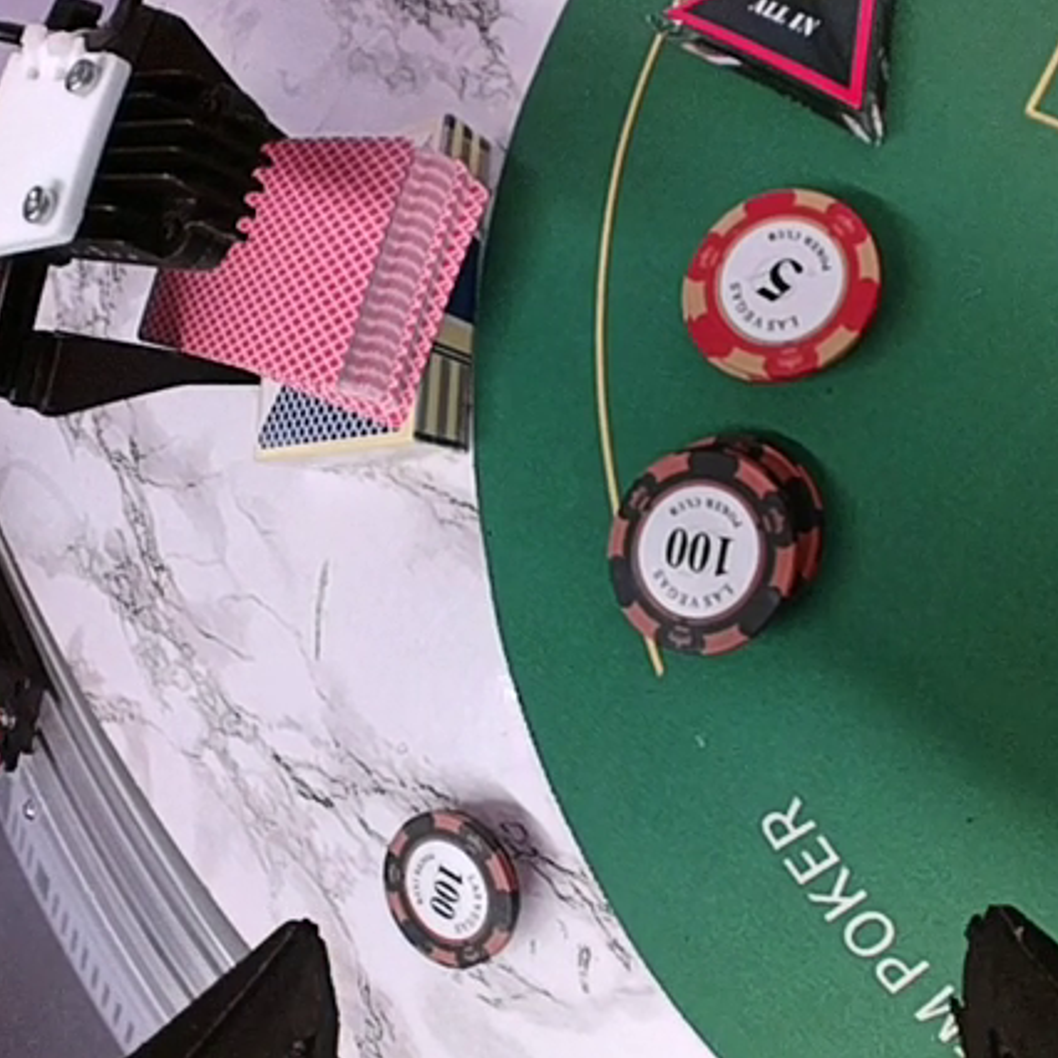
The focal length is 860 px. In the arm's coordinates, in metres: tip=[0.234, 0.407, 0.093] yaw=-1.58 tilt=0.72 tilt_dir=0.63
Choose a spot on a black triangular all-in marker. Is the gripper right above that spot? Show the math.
Black triangular all-in marker: at (798, 18)
Spot straight below the gripper: (831, 832)
Error right in the picture ≈ 0.005 m, ignoring height (the point only appears left of the landing spot because of the viewpoint)
Error up in the picture ≈ 0.177 m
Picture right, in the arm's axes = (cos(yaw), sin(yaw)) = (cos(-1.58), sin(-1.58)) = (-0.009, -1.000)
Picture up, in the arm's axes = (-sin(yaw), cos(yaw)) = (1.000, -0.009)
Move = error right × picture right + error up × picture up = 0.005 × (-0.009, -1.000) + 0.177 × (1.000, -0.009) = (0.177, -0.007) m
Target = tip + move = (0.234, 0.407) + (0.177, -0.007) = (0.411, 0.400) m
Distance to move = √(0.177² + (-0.007)²) = 0.177 m
Lined up (within 0.02 m)? 0.177 ≥ 0.02, so no
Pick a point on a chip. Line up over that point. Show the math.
Chip: at (788, 271)
Spot straight below the gripper: (831, 832)
Error right in the picture ≈ -0.002 m
Error up in the picture ≈ 0.111 m
Picture right, in the arm's axes = (cos(yaw), sin(yaw)) = (cos(-1.58), sin(-1.58)) = (-0.009, -1.000)
Picture up, in the arm's axes = (-sin(yaw), cos(yaw)) = (1.000, -0.009)
Move = error right × picture right + error up × picture up = -0.002 × (-0.009, -1.000) + 0.111 × (1.000, -0.009) = (0.111, 0.001) m
Target = tip + move = (0.234, 0.407) + (0.111, 0.001) = (0.345, 0.408) m
Distance to move = √(0.111² + 0.001²) = 0.111 m
Already lined up (within 0.02 m)? 0.111 ≥ 0.02, so no
